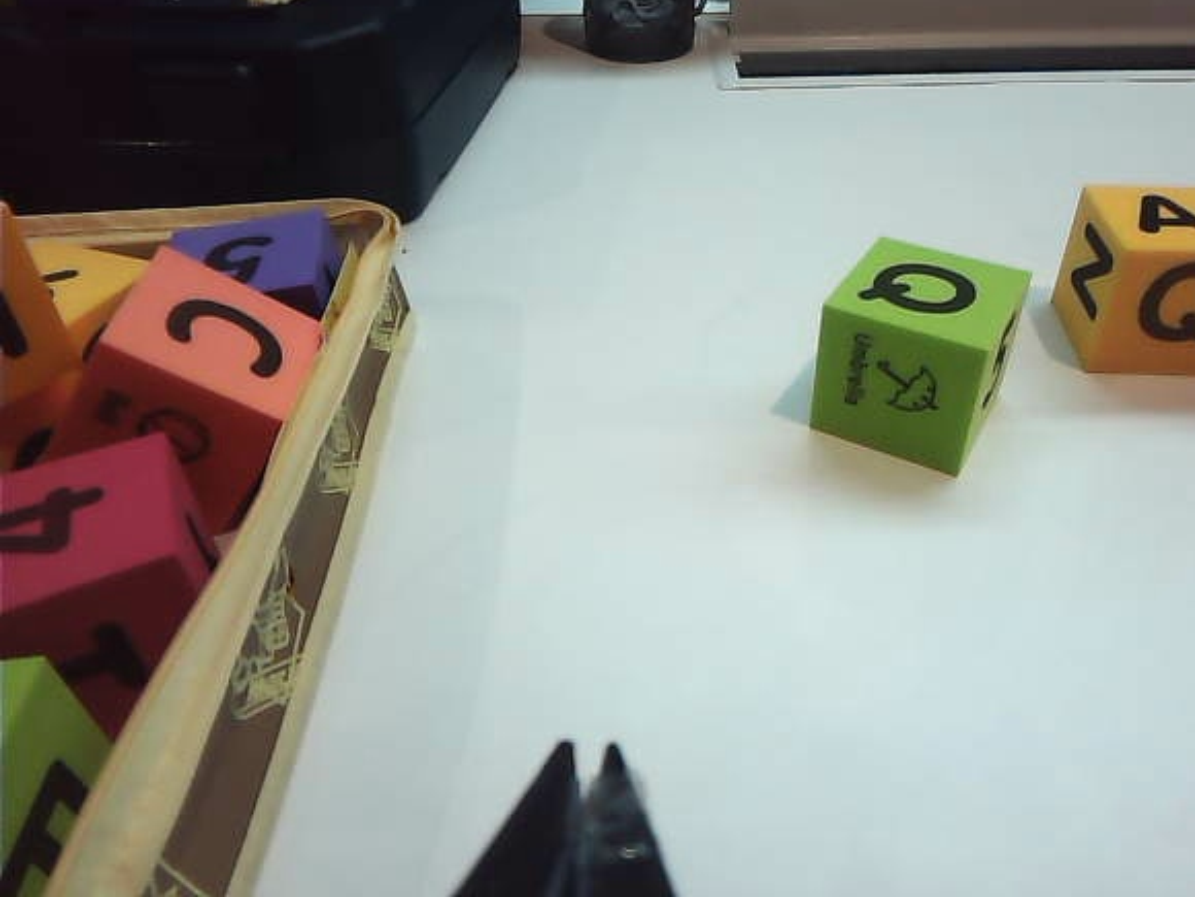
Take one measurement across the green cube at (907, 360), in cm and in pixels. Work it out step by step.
Actual size ≈ 6.9 cm
Edges: (881, 449), (940, 250)
Apparent size = sqrt((940 - 881)^2 + (449 - 250)^2) = 208 px
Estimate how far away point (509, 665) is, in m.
0.244
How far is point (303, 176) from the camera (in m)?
0.402
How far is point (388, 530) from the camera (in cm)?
28.2
